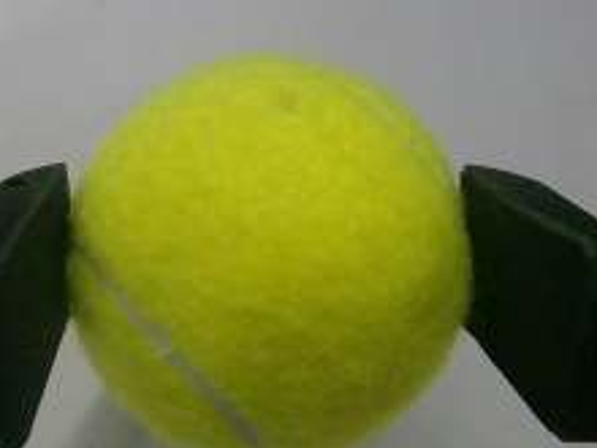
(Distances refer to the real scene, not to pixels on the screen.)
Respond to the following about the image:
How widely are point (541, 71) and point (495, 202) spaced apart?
0.169 meters

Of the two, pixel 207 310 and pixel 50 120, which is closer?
pixel 207 310

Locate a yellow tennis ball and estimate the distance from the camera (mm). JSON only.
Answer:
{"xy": [270, 259], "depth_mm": 65}

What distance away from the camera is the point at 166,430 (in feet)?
0.255

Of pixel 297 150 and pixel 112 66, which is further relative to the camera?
pixel 112 66

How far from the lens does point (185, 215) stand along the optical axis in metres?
0.066

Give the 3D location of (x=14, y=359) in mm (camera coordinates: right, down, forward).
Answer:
(-39, 18, 75)

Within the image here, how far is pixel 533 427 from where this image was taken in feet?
0.566

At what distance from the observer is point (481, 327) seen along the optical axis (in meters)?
0.102

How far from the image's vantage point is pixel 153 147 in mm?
70

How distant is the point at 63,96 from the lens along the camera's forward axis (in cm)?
18.8

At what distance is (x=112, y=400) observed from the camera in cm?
14.6

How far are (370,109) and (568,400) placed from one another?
0.048m

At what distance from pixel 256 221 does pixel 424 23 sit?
7.95 inches

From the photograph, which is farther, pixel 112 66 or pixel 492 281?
pixel 112 66

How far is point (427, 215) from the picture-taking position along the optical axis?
0.250 feet

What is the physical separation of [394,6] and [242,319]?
0.208 m

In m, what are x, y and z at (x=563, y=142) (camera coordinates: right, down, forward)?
(0.095, -0.029, 0.229)
